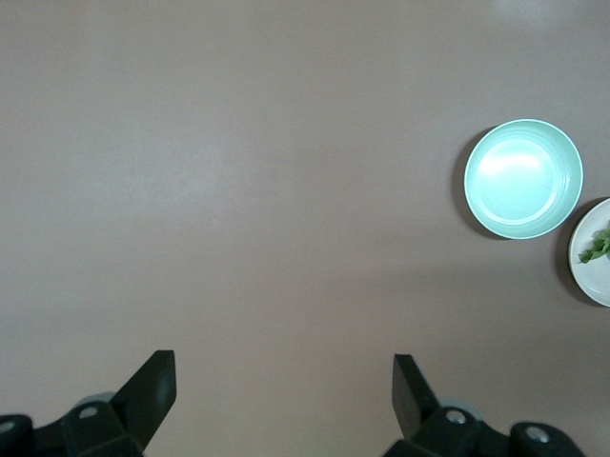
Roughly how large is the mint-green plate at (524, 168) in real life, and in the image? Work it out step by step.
Real size ≈ 19.7 cm
Opposite edges: (480, 222), (566, 135)
Size in the image = √((566 - 480)² + (222 - 135)²) = 122 px
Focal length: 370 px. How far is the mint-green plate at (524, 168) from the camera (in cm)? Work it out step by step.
Distance from the camera = focal length · real size / size in the image = 370 · 19.7 / 122 = 59.7 cm
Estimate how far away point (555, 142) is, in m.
0.61
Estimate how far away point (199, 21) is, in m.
0.61
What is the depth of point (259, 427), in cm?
68.0
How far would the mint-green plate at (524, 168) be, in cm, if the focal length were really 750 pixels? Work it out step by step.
Distance from the camera = focal length · real size / size in the image = 750 · 19.7 / 122 = 121.1 cm
